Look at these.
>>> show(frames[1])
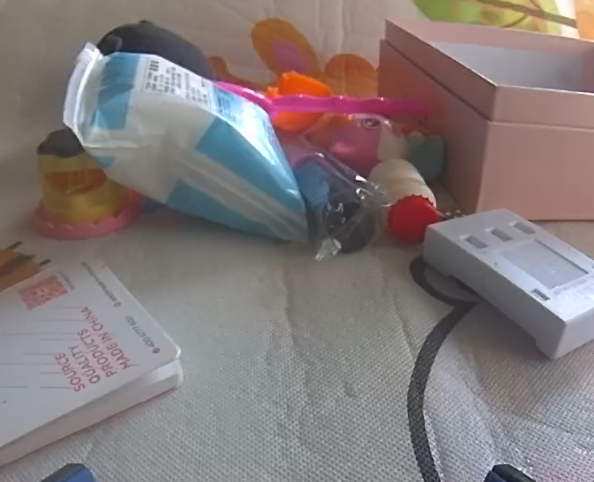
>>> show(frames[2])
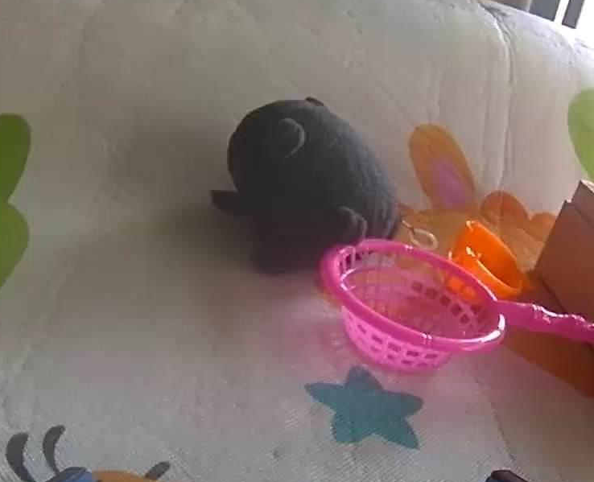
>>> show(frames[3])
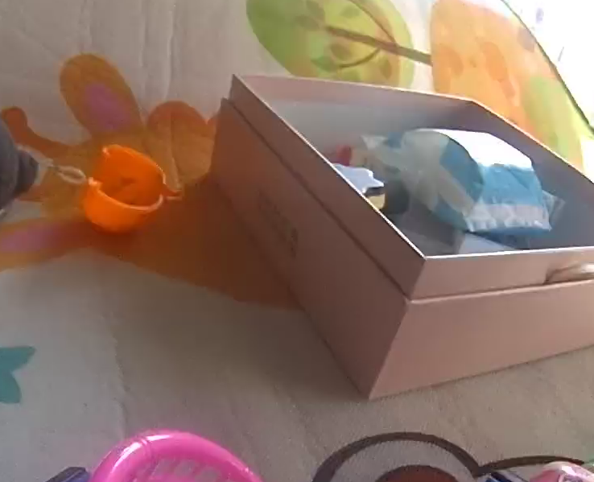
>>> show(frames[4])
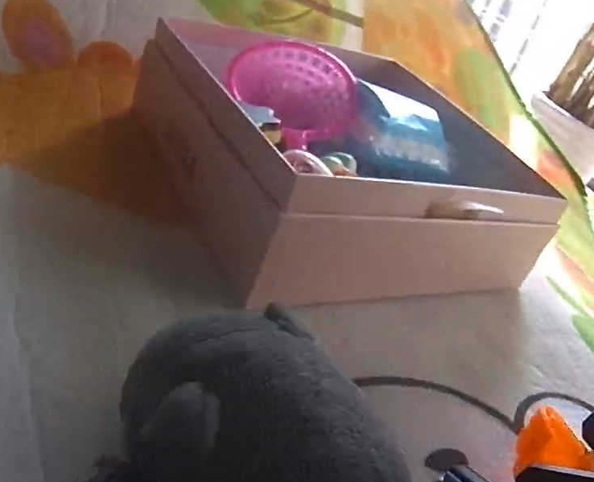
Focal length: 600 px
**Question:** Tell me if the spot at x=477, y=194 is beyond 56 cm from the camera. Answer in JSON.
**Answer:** {"value": false}

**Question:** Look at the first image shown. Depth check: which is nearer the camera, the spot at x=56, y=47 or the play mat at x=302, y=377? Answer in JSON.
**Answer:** {"value": "play mat at x=302, y=377"}

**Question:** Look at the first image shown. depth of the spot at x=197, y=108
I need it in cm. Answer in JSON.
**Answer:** {"value_cm": 24.3}

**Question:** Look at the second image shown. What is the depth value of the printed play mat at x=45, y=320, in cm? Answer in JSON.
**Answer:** {"value_cm": 21.6}

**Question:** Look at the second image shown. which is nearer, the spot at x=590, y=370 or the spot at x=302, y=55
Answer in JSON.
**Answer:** {"value": "spot at x=590, y=370"}

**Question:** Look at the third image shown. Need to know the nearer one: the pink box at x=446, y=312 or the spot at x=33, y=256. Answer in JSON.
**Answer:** {"value": "pink box at x=446, y=312"}

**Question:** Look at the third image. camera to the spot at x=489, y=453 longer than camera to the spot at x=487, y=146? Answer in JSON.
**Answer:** {"value": false}

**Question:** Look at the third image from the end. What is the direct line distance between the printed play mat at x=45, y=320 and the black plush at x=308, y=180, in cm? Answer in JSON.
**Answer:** {"value_cm": 12.7}

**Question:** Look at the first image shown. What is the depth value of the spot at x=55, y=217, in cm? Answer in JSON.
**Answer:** {"value_cm": 27.3}

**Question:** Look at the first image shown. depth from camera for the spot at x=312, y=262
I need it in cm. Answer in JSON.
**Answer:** {"value_cm": 25.1}

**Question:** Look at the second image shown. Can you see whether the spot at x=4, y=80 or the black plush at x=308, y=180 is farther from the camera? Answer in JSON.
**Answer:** {"value": "spot at x=4, y=80"}

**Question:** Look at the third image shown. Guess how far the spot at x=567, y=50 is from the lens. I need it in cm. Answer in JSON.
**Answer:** {"value_cm": 221.0}

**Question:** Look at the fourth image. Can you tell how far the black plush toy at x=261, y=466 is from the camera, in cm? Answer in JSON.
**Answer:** {"value_cm": 11.8}

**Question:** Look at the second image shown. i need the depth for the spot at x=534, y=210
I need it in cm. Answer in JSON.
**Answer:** {"value_cm": 40.9}

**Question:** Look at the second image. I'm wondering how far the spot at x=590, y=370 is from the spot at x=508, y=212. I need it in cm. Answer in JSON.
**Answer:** {"value_cm": 14.8}

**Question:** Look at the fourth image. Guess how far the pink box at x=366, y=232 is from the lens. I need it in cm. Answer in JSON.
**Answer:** {"value_cm": 26.3}

